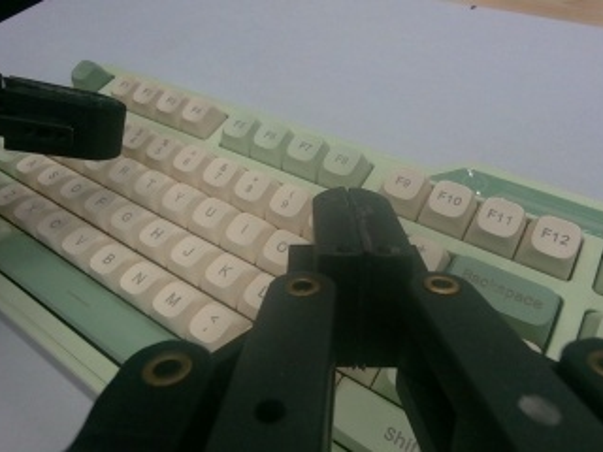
Question: What's the camera depth reading for the spot at (x=10, y=179) (centimetres)?
Answer: 20.8 centimetres

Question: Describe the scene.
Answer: A cream and green keyboard lies at an angle on a pale surface. Black gripper fingers reach over it from the bottom of the view, hiding some of the keys. Another dark part is visible at the left edge.

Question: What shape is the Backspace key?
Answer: A rounded rectangle

Question: depth from camera for the keyboard at (x=202, y=217)
Give it in centimetres.
Answer: 17.2 centimetres

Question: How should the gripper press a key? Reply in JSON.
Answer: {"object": "key", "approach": "from directly above", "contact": "closed fingertips on the center of the keycap", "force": "light", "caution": "avoid touching neighboring keys"}

Question: I want to know how far the spot at (x=19, y=127) is from the camera. Give it in centimetres.
Answer: 14.7 centimetres

Question: From this vantage point, how far off is the spot at (x=583, y=31) (centimetres)?
Answer: 26.8 centimetres

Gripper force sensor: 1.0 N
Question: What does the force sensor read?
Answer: 1.0 N

